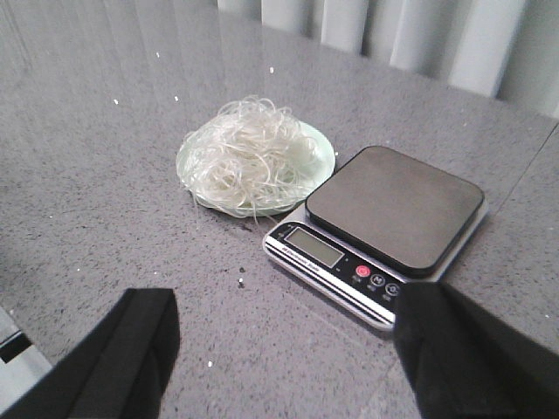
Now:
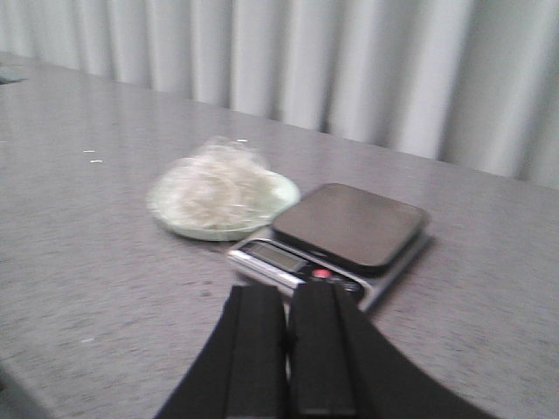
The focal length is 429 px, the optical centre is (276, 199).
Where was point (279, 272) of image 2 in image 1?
[318, 269]
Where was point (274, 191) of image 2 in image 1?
[307, 156]
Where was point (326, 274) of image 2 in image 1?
[367, 272]
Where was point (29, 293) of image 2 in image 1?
[60, 281]
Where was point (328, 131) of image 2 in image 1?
[369, 53]
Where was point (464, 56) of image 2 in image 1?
out of view
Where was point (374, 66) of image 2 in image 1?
out of view
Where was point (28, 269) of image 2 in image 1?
[57, 250]
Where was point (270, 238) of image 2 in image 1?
[306, 222]
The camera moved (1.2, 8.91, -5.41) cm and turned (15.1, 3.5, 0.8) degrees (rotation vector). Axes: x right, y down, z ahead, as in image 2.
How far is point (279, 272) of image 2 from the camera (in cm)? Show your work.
Same point in image 1: (318, 269)
Lens distortion: small
With the camera's turn undone = (318, 269) rotated by (-15.1, -3.5, -0.8) degrees = (296, 392)
Disparity in y = 392 - 272 = 120 px
Pixels from centre = 392 - 199 = 193 px
Depth = (focal length * move down - pixels from centre * move ahead) / disparity = (429 * 8.91 - 193 * (-5.41)) / 120 = (3822.39 - (-1044.13)) / 120 = 4866.52 / 120 = 40.6 cm
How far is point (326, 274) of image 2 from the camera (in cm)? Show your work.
Same point in image 1: (367, 272)
Lens distortion: small
With the camera's turn undone = (367, 272) rotated by (-15.1, -3.5, -0.8) degrees = (348, 394)
Disparity in y = 394 - 274 = 120 px
Pixels from centre = 394 - 199 = 195 px
Depth = (focal length * move down - pixels from centre * move ahead) / disparity = (429 * 8.91 - 195 * (-5.41)) / 120 = (3822.39 - (-1054.95)) / 120 = 4877.34 / 120 = 40.6 cm
